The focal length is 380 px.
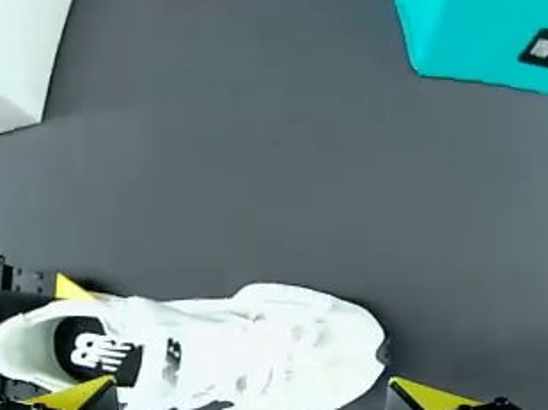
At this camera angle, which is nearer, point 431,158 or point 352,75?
point 431,158

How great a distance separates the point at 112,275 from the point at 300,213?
0.181 metres

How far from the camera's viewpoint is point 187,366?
0.224 meters

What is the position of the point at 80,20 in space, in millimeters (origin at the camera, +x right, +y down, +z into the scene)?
(-244, -249, 396)

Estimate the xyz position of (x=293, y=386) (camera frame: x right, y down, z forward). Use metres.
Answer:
(0.015, 0.124, 0.235)

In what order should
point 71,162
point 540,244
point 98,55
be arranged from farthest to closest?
point 98,55 > point 71,162 > point 540,244

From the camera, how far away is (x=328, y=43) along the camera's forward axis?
0.352m

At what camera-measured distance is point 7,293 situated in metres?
0.248

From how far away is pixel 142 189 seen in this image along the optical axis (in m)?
0.334

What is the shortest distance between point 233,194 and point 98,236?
0.451 ft

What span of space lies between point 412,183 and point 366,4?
208 millimetres

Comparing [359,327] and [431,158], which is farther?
[431,158]

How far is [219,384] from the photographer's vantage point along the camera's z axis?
22.7cm

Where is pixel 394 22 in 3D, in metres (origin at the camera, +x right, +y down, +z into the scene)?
(0.130, -0.198, 0.352)

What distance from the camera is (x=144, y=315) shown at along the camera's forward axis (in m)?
0.227

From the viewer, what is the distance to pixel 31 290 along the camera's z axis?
25.8cm

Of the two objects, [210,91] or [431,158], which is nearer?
[431,158]

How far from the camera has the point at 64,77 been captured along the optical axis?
37.7cm

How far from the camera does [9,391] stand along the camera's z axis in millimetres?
229

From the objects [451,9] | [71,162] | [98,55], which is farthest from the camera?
[98,55]

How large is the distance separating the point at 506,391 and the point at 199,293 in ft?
0.984

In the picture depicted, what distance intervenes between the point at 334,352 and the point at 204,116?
9.40 inches

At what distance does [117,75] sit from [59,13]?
15.3 centimetres
